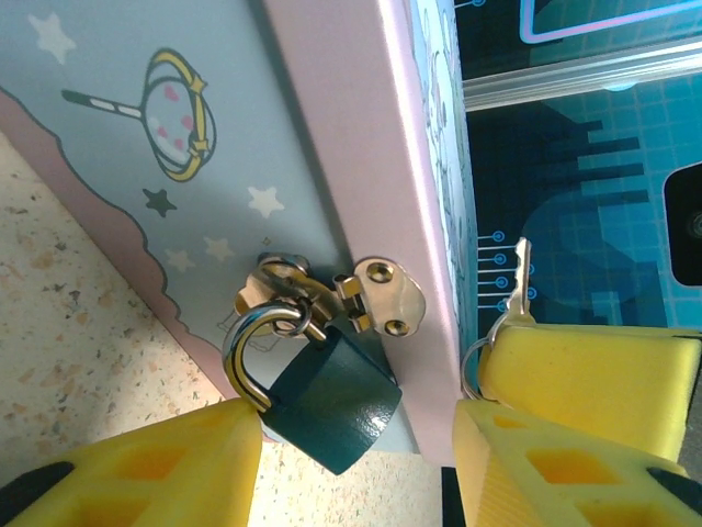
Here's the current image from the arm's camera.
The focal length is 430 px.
The z-distance from the camera to the brass hasp at column 378, row 298 is 84 millimeters.
The z-distance from the camera to the padlock at column 330, row 401 is 89 millimeters.
The z-distance from the camera to the tin at column 144, row 165 is 76 millimeters.
